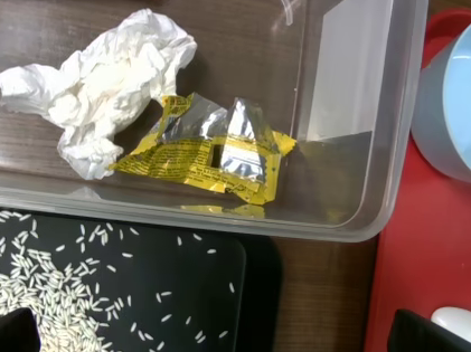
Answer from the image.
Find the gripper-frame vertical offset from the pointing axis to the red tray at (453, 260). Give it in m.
down 0.091m
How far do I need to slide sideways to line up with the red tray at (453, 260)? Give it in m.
right 0.181m
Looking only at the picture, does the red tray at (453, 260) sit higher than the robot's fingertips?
yes
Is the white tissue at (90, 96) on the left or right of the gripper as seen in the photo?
left
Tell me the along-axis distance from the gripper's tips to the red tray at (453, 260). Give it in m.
0.156m
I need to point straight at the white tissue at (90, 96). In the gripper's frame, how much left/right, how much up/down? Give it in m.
left 0.067m, then up 0.036m
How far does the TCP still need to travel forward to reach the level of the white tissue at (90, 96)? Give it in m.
0.126m
